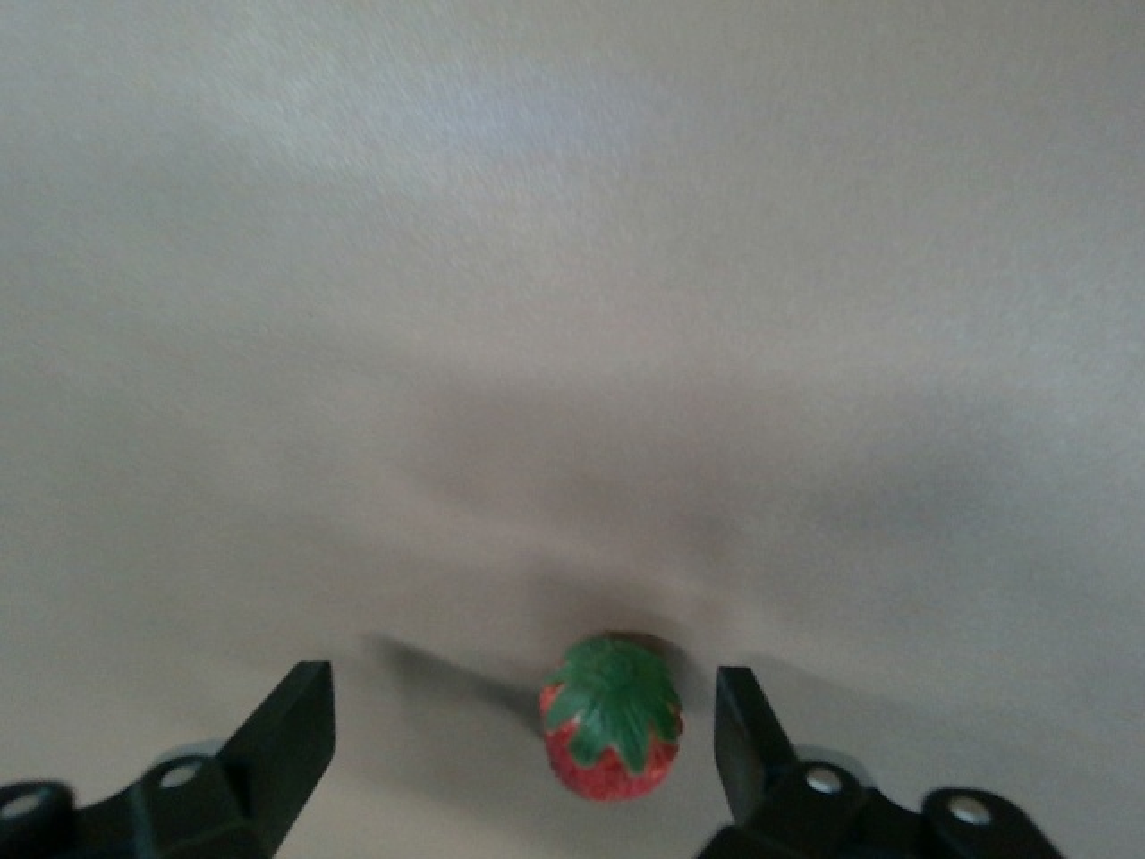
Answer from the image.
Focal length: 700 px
### What's the distance to the strawberry from the camera position? Tell me briefly.
Roughly 0.140 m from the viewpoint.

### How wide is the strawberry, so I know how far to open the claw? Tell me briefly.
Best guess: 0.029 m.

